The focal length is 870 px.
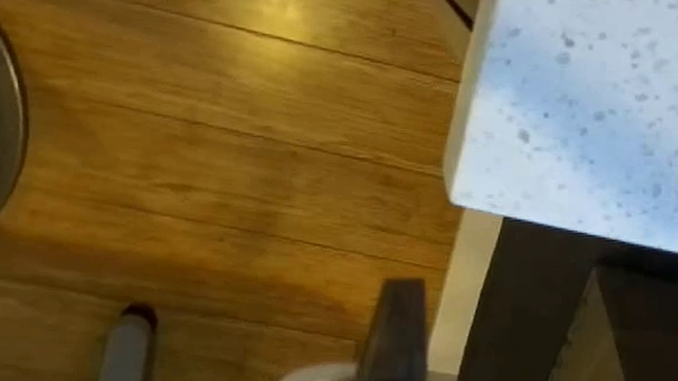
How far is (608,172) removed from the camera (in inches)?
10.68

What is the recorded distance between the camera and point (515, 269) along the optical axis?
2.322 feet

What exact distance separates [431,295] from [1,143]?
613 mm

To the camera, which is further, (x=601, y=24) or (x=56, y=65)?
(x=56, y=65)

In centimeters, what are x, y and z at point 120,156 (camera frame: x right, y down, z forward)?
(-28.8, -4.4, 125.0)

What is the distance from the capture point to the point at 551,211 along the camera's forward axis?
27.6 cm

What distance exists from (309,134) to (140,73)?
0.753 ft

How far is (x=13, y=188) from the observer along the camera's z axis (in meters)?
1.270

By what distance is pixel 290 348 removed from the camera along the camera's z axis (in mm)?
1329

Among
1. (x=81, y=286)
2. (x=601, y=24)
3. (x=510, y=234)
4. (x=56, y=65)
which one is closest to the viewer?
(x=601, y=24)

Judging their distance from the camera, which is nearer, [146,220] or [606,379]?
[606,379]

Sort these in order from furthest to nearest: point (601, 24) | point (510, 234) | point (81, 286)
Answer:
point (81, 286) → point (510, 234) → point (601, 24)

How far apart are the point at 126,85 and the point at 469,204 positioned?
1005 millimetres

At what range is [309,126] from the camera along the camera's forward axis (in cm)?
122.3

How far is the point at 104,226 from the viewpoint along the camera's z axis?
128.3 centimetres

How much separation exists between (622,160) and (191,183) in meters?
1.027

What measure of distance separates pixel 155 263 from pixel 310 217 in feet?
0.749

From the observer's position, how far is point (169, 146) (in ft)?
4.074

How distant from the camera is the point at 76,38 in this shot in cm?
120.7

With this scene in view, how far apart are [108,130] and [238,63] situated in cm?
19.8

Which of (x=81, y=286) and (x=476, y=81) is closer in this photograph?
(x=476, y=81)

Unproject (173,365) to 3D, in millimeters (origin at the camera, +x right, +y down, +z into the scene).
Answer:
(-240, 261, 1347)

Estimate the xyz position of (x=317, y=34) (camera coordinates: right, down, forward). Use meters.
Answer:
(-0.024, -0.207, 1.189)
